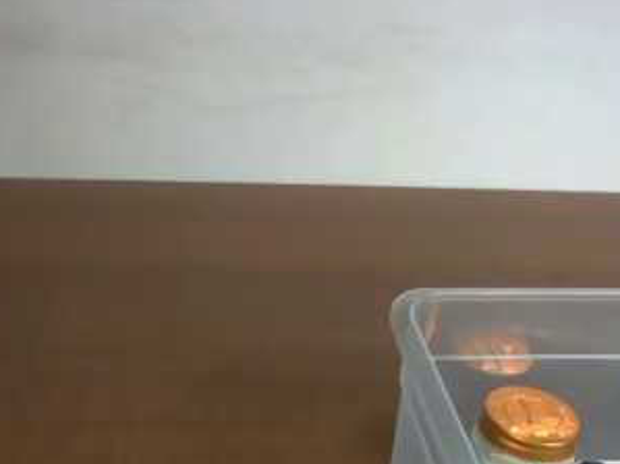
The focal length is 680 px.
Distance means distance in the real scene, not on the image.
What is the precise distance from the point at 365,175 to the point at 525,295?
1.193 feet

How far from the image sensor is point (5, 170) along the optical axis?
0.596 metres

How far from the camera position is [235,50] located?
578 mm

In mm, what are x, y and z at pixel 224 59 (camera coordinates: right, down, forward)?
(-74, -148, 580)

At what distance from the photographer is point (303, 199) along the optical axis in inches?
23.88

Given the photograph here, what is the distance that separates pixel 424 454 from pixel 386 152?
0.408 metres

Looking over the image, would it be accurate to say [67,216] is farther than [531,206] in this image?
No

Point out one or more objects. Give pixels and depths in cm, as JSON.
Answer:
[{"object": "pale wall", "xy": [200, 34], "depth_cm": 56.8}]

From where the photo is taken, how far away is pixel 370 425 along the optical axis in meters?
0.352

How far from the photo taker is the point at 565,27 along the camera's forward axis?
607mm

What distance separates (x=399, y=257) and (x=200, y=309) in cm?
16.7

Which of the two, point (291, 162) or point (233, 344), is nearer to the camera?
point (233, 344)

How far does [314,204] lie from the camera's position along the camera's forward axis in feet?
1.980

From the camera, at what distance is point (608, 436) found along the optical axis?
0.332 metres

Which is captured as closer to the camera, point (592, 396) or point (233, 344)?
point (592, 396)

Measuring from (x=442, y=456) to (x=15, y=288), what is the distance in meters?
0.327

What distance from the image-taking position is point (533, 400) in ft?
0.945

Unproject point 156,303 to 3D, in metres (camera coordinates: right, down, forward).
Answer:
(-0.102, 0.048, 0.438)
